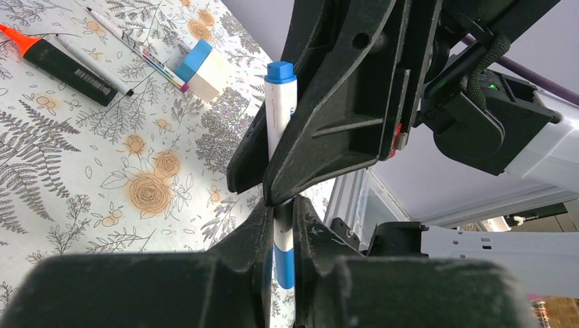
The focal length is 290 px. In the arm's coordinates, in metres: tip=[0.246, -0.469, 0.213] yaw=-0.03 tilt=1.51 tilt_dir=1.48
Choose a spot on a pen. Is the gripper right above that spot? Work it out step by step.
Pen: at (71, 47)
Spot straight below the gripper: (139, 276)
Error right in the picture ≈ -0.132 m
Error up in the picture ≈ 0.201 m
Picture right, in the arm's axes = (cos(yaw), sin(yaw)) = (cos(-0.03), sin(-0.03)) = (1.000, -0.030)
Picture up, in the arm's axes = (-sin(yaw), cos(yaw)) = (0.030, 1.000)
Move = error right × picture right + error up × picture up = -0.132 × (1.000, -0.030) + 0.201 × (0.030, 1.000) = (-0.126, 0.205) m
New position = tip + move = (0.246, -0.469) + (-0.126, 0.205) = (0.120, -0.264) m
Distance to move = √((-0.126)² + 0.205²) = 0.241 m
Lined up (within 0.02 m)? 0.241 ≥ 0.02, so no
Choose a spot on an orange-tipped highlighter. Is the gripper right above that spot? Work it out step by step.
Orange-tipped highlighter: at (39, 51)
Spot straight below the gripper: (139, 276)
Error right in the picture ≈ -0.147 m
Error up in the picture ≈ 0.167 m
Picture right, in the arm's axes = (cos(yaw), sin(yaw)) = (cos(-0.03), sin(-0.03)) = (1.000, -0.030)
Picture up, in the arm's axes = (-sin(yaw), cos(yaw)) = (0.030, 1.000)
Move = error right × picture right + error up × picture up = -0.147 × (1.000, -0.030) + 0.167 × (0.030, 1.000) = (-0.142, 0.171) m
New position = tip + move = (0.246, -0.469) + (-0.142, 0.171) = (0.104, -0.298) m
Distance to move = √((-0.142)² + 0.171²) = 0.222 m
Lined up (within 0.02 m)? 0.222 ≥ 0.02, so no
